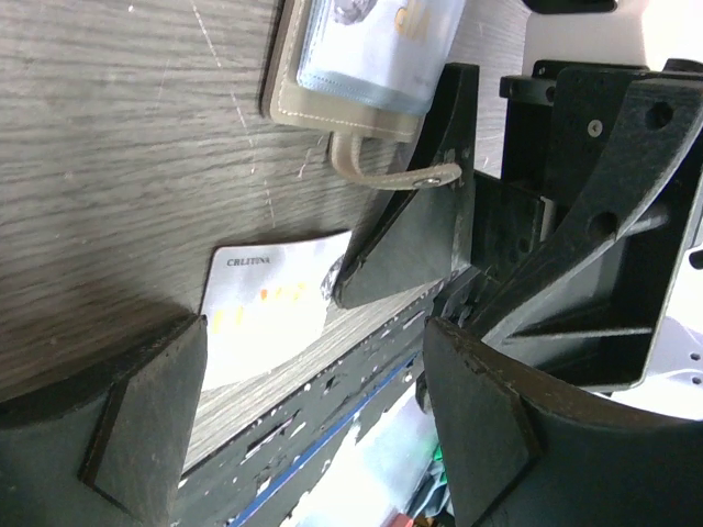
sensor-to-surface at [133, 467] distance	3.5 in
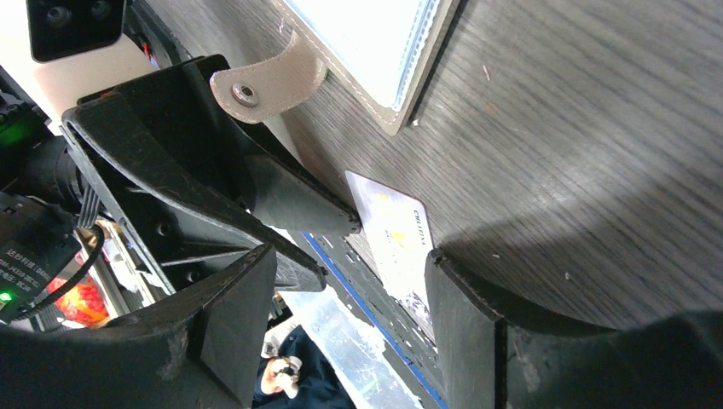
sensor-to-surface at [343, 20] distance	3.8 in
